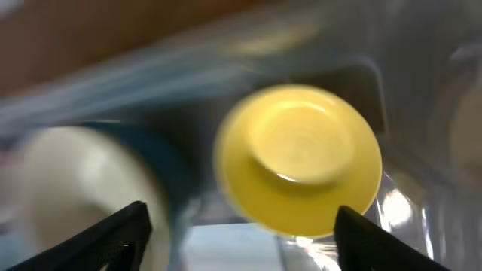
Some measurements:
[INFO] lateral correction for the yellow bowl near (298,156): right
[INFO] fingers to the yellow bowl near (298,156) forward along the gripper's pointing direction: 0.135 m
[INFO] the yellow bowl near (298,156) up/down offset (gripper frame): down 0.047 m
